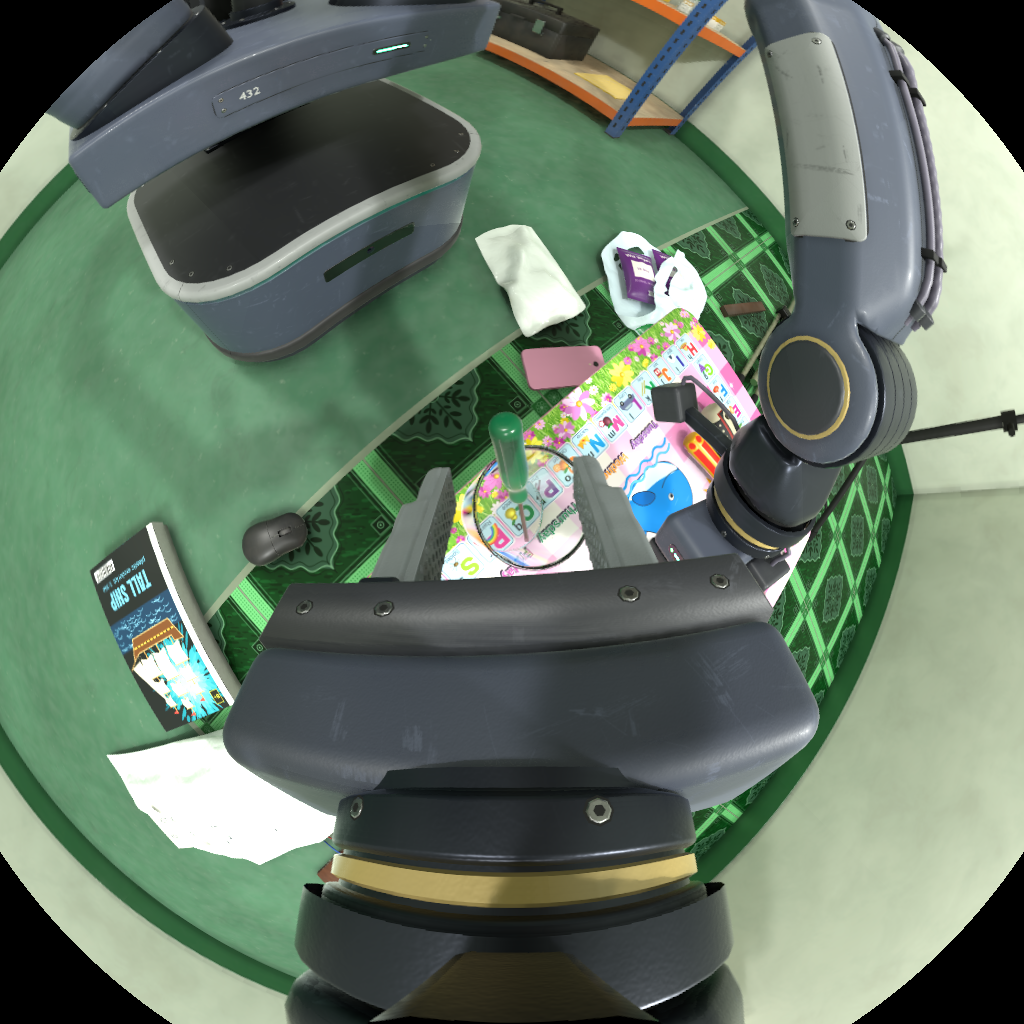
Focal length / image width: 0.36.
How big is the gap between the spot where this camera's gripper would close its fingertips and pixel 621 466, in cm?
22.1

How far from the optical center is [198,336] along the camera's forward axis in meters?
0.439

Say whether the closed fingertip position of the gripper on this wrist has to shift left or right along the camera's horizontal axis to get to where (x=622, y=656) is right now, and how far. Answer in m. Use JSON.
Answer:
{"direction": "right", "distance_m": 0.018}

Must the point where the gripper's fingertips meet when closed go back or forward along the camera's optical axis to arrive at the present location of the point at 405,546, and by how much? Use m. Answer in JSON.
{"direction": "back", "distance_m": 0.052}

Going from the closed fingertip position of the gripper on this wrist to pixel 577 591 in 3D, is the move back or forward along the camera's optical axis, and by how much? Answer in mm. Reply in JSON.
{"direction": "back", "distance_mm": 91}

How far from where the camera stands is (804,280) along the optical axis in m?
0.093

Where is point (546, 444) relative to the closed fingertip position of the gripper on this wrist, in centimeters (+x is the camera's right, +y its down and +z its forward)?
(3.1, -4.8, 17.0)

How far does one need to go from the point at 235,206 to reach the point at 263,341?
0.634 feet

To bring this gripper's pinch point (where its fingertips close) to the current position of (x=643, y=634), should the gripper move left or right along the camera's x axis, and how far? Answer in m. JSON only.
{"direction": "right", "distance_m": 0.023}

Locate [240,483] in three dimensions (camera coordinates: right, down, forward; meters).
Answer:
(-0.422, -0.044, 0.468)

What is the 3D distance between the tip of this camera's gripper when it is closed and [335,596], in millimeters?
101

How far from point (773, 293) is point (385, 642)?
137.3 centimetres

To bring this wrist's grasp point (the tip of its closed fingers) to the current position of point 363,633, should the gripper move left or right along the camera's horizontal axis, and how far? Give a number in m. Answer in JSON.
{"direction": "left", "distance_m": 0.030}

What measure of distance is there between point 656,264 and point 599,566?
86.4cm

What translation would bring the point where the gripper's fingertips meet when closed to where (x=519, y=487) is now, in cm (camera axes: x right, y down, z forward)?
(0.4, -0.1, 6.4)

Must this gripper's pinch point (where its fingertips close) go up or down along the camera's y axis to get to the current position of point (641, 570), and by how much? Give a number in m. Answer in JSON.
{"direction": "down", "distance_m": 0.026}

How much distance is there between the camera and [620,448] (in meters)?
0.354

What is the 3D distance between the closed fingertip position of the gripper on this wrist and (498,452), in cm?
4.2

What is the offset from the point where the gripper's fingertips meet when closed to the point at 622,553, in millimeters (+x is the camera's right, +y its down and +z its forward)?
(30, 25, -64)

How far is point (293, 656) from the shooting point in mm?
61
